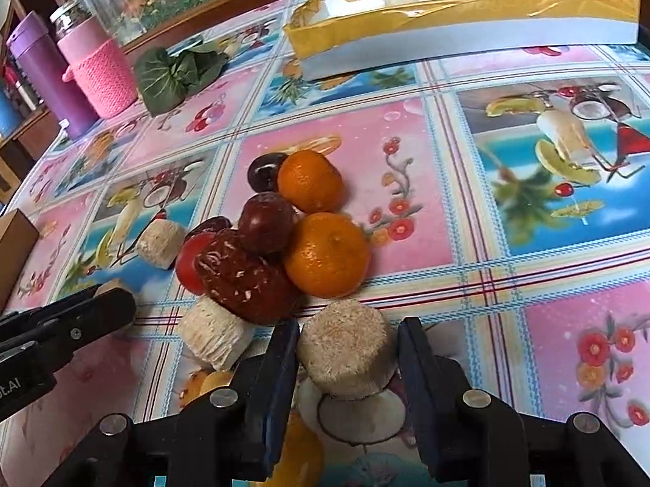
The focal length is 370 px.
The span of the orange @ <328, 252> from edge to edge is 0.031 m.
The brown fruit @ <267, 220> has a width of 0.019 m.
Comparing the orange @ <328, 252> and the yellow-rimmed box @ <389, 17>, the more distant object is the yellow-rimmed box.
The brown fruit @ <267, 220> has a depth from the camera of 0.125 m.
